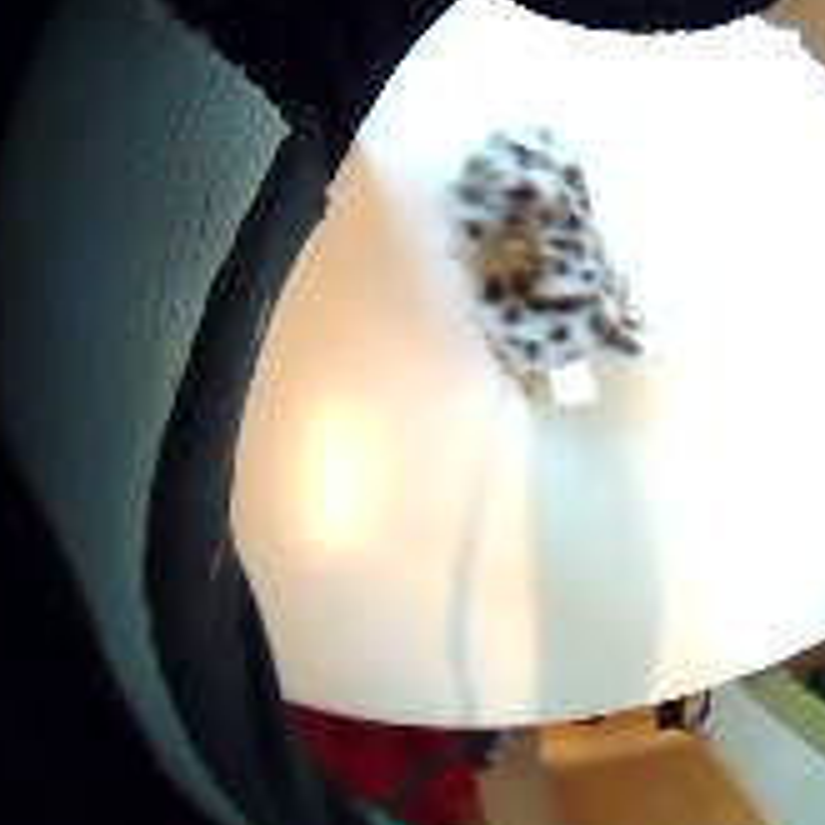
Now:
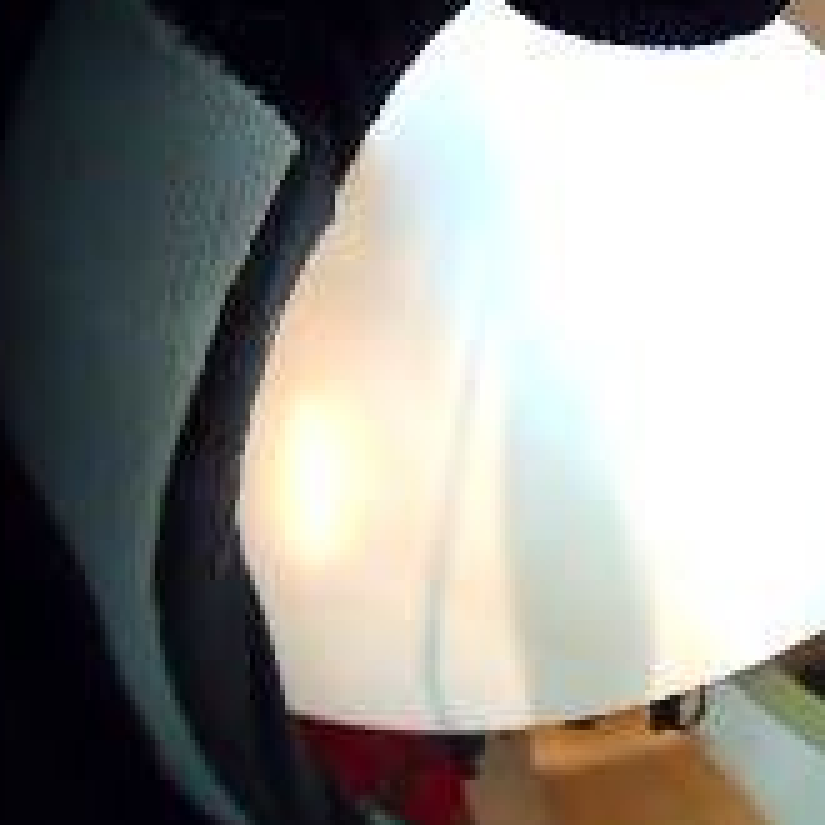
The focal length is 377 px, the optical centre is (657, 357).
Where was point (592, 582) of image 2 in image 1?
[607, 591]
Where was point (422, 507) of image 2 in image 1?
[461, 529]
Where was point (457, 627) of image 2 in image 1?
[488, 629]
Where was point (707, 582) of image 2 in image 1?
[710, 592]
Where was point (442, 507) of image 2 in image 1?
[479, 528]
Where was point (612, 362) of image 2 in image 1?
[629, 403]
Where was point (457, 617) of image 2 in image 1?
[489, 621]
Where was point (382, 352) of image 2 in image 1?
[425, 398]
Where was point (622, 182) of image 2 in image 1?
[638, 236]
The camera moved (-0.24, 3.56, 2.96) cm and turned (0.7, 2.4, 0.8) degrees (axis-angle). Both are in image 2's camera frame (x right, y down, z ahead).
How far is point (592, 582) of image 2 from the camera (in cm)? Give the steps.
Same point in image 1: (607, 591)
Lens distortion: too large to triangulate
Estimated depth ≈ 25.5 cm
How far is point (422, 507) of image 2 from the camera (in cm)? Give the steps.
Same point in image 1: (461, 529)
Lens distortion: too large to triangulate
Estimated depth ≈ 20.3 cm
